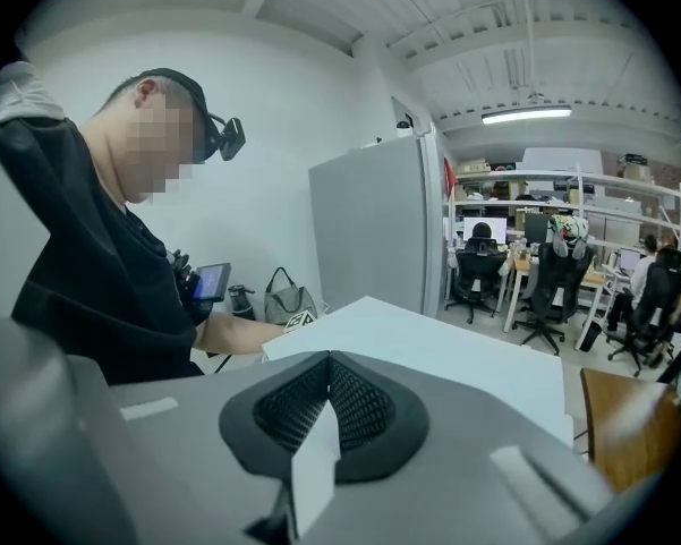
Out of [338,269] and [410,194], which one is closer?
[410,194]

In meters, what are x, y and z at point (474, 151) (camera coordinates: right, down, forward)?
(2.386, -2.124, 2.211)

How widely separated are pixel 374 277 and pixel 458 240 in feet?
7.16

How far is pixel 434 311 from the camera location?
1.764 feet

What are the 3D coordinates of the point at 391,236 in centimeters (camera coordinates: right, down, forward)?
(17.4, -12.3, 56.6)

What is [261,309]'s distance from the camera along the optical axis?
0.77 metres

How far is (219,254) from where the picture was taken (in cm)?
62.4

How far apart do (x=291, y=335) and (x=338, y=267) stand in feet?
1.50

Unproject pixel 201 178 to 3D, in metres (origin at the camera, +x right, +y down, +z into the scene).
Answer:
(-0.557, -0.378, 0.517)

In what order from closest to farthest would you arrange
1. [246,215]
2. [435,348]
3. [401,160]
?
[435,348] < [401,160] < [246,215]

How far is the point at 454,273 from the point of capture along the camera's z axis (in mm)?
1996

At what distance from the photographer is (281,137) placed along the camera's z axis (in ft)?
2.27

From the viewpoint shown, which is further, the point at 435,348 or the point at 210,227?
the point at 210,227

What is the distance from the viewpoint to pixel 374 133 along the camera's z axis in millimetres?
980

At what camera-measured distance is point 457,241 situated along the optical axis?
2138 mm

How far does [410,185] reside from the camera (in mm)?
476

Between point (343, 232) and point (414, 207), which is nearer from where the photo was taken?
point (414, 207)

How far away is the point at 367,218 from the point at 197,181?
2.268 ft

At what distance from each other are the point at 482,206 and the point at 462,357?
2990mm

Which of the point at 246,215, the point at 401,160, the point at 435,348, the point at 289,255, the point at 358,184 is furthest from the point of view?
the point at 289,255

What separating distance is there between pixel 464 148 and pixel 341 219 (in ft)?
10.68

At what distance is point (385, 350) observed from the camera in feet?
0.88

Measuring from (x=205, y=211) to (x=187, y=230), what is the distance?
0.348 ft
